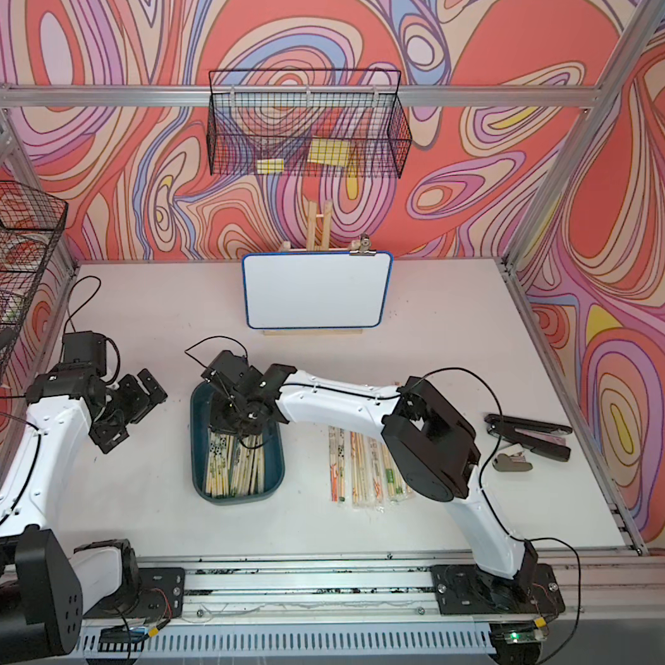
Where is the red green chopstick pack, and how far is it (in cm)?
(359, 449), 90.2 cm
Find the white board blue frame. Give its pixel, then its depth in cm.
(301, 290), 96.4 cm
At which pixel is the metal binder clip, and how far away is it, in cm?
(360, 247), 88.3 cm
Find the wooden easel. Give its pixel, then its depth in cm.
(311, 248), 91.6 cm
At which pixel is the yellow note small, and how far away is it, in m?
(263, 167), 0.844 m
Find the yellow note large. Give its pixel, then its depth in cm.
(323, 151), 91.3 cm
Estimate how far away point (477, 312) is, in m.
1.13
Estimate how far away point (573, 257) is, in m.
1.02
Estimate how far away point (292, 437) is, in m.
0.93
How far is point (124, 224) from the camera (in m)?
1.18
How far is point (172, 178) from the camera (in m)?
1.08
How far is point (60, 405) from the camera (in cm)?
54.6
